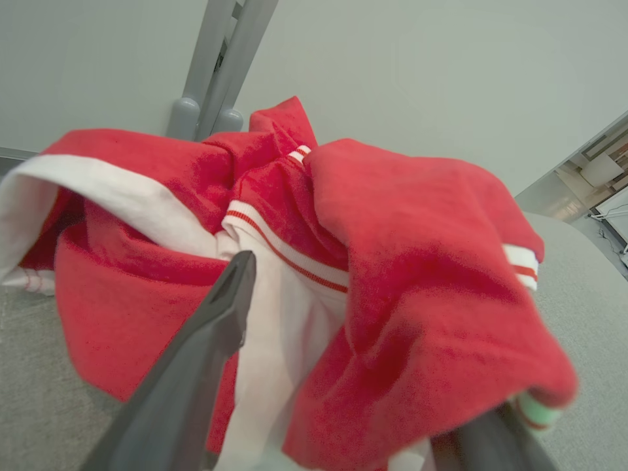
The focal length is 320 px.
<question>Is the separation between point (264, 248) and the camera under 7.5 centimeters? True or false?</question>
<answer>false</answer>
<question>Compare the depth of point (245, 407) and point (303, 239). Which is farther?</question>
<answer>point (303, 239)</answer>
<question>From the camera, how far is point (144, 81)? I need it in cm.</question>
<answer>43.1 centimeters</answer>
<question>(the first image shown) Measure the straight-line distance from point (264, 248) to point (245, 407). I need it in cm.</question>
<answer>5.6 centimeters</answer>
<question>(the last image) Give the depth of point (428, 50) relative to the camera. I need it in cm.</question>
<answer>52.6 centimeters</answer>
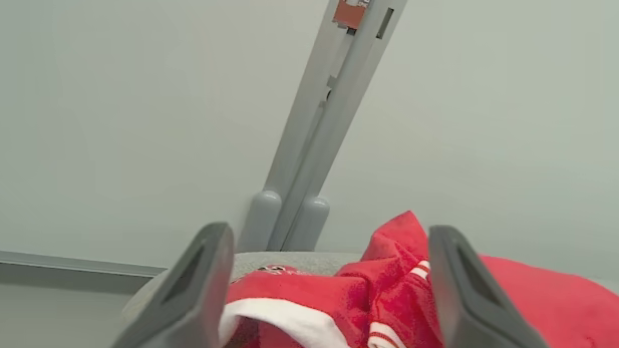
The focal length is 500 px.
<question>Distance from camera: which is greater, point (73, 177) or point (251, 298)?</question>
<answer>point (73, 177)</answer>
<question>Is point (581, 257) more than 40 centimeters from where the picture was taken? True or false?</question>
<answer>true</answer>
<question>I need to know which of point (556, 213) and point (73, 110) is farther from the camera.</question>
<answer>point (556, 213)</answer>
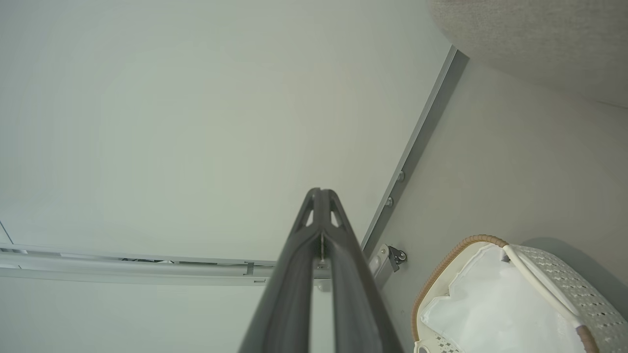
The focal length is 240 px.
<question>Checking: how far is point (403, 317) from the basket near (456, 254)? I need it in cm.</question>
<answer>44.2 centimeters</answer>
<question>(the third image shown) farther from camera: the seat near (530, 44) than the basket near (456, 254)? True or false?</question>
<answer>false</answer>
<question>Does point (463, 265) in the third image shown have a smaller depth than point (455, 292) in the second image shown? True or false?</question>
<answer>false</answer>
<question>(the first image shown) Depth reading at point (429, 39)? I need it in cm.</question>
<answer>50.9 centimeters</answer>
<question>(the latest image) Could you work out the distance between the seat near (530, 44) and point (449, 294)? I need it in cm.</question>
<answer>44.1 centimeters</answer>
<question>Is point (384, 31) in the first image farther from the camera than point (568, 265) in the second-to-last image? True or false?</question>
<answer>false</answer>
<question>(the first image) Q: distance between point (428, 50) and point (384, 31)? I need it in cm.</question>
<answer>9.5 centimeters</answer>
